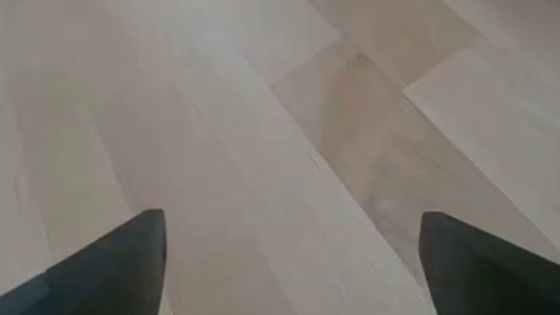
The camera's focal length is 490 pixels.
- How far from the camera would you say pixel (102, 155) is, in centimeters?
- 26.7 cm from the camera.
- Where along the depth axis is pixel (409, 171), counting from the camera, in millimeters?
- The depth is 211 mm.
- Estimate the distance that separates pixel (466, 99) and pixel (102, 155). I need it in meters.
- It's about 0.189 m.
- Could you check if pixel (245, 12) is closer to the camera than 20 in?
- Yes.
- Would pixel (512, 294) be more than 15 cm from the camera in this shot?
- No.
